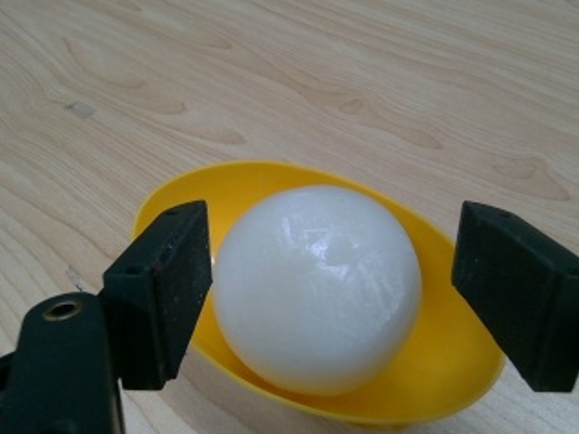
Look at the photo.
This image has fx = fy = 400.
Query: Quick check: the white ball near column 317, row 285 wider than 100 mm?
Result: No.
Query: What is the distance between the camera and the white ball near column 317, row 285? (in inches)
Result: 4.5 in.
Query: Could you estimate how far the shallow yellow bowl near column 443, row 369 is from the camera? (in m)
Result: 0.119 m.
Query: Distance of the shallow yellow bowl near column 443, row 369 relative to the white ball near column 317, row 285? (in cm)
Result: 4.7 cm.
